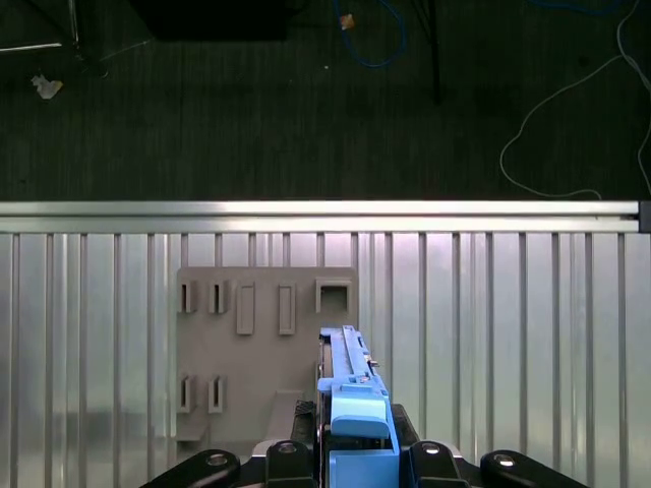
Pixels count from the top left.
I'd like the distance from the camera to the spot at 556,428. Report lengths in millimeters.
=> 475 millimeters
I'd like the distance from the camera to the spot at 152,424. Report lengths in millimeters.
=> 466 millimeters
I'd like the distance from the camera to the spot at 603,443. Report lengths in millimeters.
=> 476 millimeters
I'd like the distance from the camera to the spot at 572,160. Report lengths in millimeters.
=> 1319 millimeters
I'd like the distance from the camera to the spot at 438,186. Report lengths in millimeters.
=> 1308 millimeters
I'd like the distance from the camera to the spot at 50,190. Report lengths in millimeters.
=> 1296 millimeters
